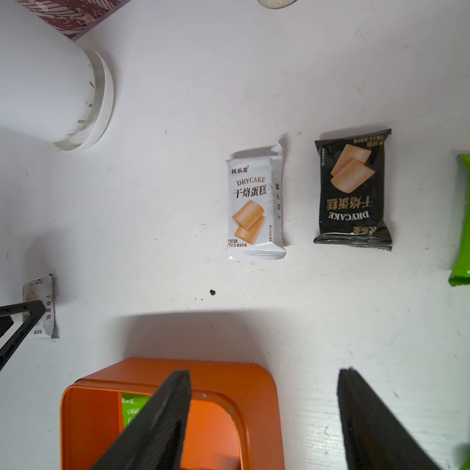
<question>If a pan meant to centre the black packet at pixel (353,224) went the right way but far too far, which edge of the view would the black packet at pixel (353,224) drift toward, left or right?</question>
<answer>Left</answer>
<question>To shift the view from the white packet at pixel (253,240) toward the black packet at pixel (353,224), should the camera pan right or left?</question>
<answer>Right</answer>
